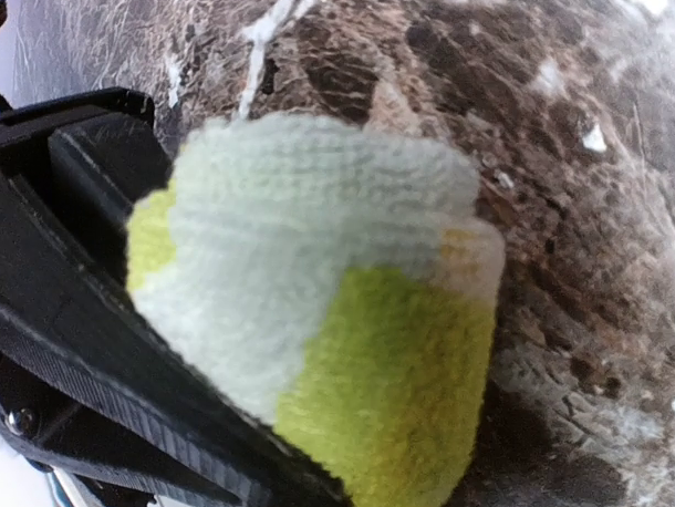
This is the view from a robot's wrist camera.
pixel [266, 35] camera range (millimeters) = 78
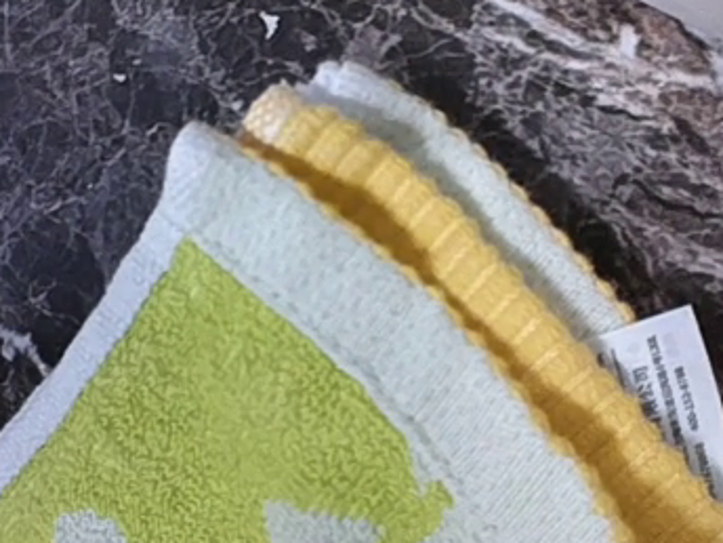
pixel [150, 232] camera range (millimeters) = 101
